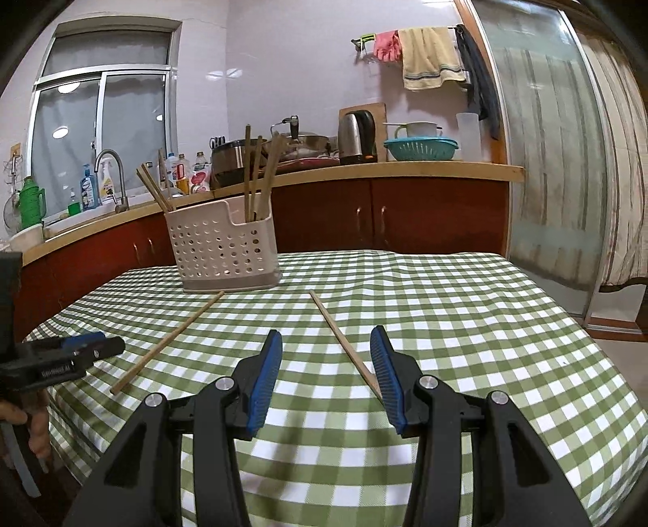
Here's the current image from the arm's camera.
The distance from the camera to the spot at pixel (413, 363) is 3.6 in.
The camera sees the spot at pixel (236, 166) at a depth of 41.7 in.
From the spot at pixel (413, 363) to the spot at pixel (520, 302) it is 10.7 in.
Along the camera's viewing axis, the spot at pixel (520, 302) is 9.9 in out.
The spot at pixel (459, 283) appears at a camera distance of 13.0 in.
Of the spot at pixel (493, 226) and the spot at pixel (426, 351), the camera is closer to the spot at pixel (426, 351).
